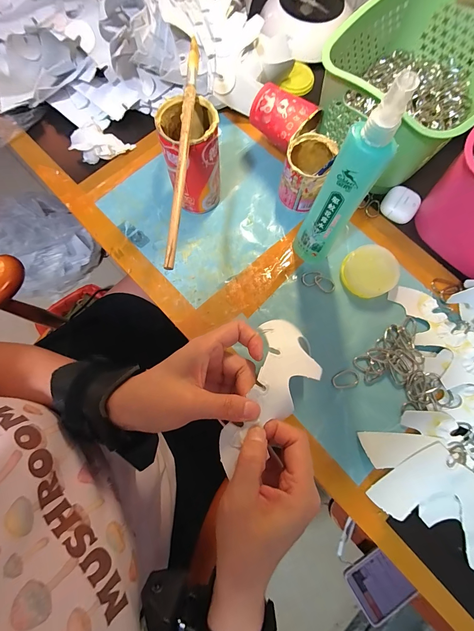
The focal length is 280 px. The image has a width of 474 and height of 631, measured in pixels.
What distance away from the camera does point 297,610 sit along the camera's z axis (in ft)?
3.077

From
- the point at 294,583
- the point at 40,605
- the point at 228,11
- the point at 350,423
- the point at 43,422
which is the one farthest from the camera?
the point at 294,583

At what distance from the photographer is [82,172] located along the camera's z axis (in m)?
0.426

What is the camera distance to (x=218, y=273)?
387 mm

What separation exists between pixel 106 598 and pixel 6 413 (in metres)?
0.147

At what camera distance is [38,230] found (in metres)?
1.005

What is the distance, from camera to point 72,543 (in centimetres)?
19.7

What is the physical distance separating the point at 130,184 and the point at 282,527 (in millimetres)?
444

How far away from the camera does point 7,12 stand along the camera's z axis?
1.372ft

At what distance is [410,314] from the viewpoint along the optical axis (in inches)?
14.48

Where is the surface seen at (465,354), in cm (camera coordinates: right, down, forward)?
(26.7, 4.6, 33.4)

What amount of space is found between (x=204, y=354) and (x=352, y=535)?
1.647 ft

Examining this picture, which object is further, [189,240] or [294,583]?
[294,583]

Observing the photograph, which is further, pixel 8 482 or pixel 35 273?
pixel 35 273

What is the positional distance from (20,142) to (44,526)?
1.652 feet

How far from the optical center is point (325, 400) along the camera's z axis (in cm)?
34.3

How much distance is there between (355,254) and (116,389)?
31.4 cm

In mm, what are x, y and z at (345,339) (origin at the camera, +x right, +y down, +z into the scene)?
(138, 30, 363)

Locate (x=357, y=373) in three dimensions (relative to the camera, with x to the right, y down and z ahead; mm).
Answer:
(148, 72, 350)

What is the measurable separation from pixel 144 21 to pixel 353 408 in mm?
550

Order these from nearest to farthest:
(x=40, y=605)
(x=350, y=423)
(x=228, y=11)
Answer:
(x=40, y=605)
(x=350, y=423)
(x=228, y=11)

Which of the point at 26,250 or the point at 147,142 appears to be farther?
the point at 26,250

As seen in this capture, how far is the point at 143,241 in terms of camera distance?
39.6cm
